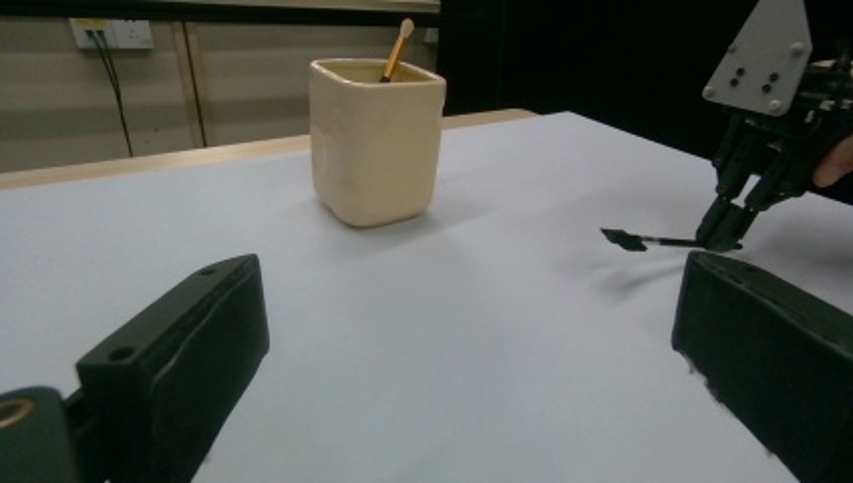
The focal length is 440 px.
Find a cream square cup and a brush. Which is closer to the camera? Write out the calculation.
Cream square cup: pixel (375, 117), depth ≈ 28.3 cm
Brush: pixel (407, 25), depth ≈ 34.4 cm
Comparison: 28.3 < 34.4
Closer to the camera: cream square cup
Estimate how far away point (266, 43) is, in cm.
139.2
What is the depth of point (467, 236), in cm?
33.9
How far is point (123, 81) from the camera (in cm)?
118.8
